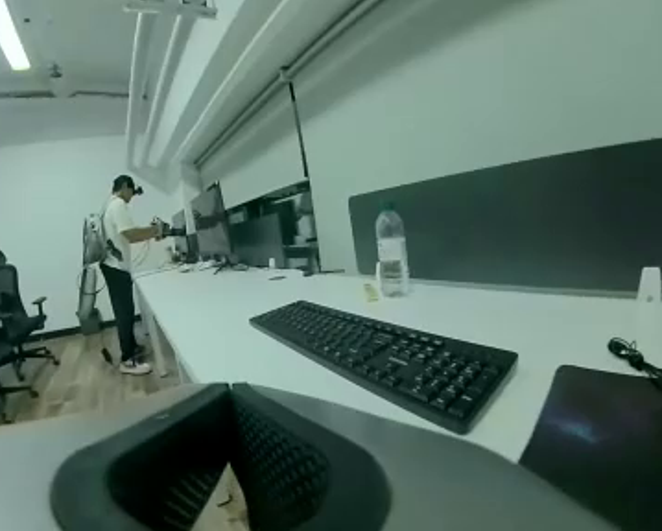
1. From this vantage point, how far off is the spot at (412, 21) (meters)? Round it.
0.82
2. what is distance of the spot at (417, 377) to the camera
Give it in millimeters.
311
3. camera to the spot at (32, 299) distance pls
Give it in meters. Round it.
2.16
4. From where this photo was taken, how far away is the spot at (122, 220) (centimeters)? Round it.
181
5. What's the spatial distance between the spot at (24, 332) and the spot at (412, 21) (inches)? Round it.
123
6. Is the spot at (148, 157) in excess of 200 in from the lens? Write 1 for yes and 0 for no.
0
